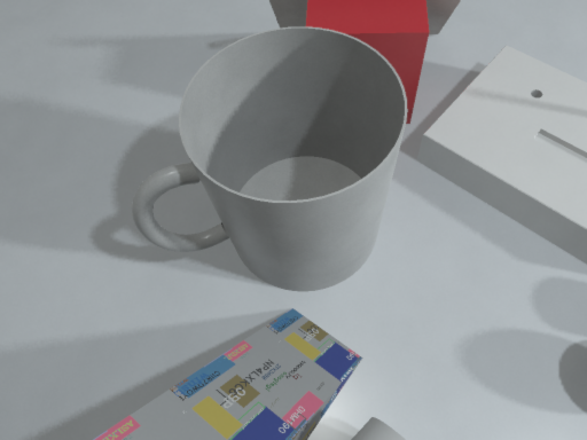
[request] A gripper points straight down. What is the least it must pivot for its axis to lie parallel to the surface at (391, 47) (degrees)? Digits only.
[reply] 0
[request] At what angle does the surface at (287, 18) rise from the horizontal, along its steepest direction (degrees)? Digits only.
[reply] 57
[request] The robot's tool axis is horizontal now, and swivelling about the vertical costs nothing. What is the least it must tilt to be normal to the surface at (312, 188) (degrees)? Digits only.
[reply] 90
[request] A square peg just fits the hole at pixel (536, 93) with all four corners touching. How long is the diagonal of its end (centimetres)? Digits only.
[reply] 0.7
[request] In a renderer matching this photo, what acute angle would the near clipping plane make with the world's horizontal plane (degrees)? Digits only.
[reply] 29
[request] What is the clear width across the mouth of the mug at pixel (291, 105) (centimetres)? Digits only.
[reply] 9.8
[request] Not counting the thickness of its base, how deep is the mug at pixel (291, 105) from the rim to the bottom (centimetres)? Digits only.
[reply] 10.0
